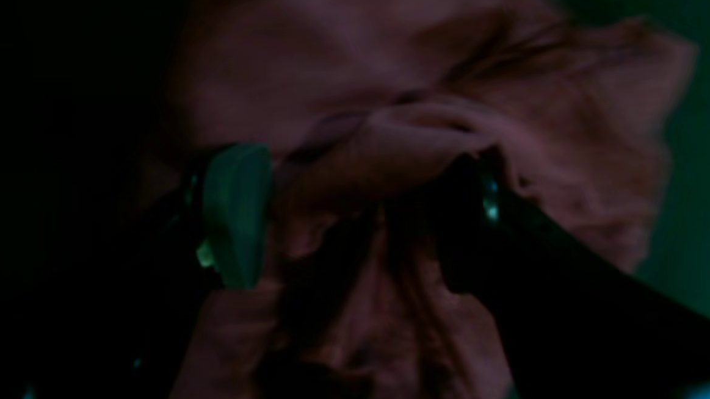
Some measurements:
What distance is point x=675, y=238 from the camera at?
23.3 centimetres

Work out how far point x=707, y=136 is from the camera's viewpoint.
21.2 centimetres

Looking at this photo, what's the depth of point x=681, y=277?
25.1 centimetres

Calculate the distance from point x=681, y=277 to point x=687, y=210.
6.0 centimetres

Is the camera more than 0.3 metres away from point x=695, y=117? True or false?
False

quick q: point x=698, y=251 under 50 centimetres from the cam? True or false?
True

